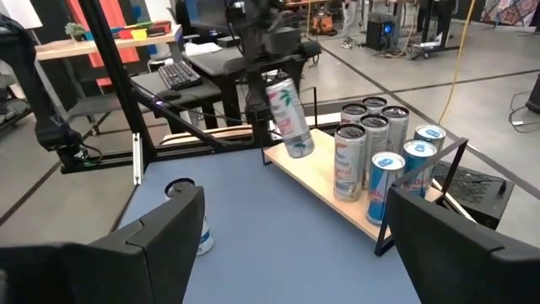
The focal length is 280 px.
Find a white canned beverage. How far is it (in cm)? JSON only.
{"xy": [285, 106], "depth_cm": 51.1}
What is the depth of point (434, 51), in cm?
419.7
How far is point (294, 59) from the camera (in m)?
0.517
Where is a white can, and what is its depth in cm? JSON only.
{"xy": [374, 122], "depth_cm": 53.4}
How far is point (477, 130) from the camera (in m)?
2.380
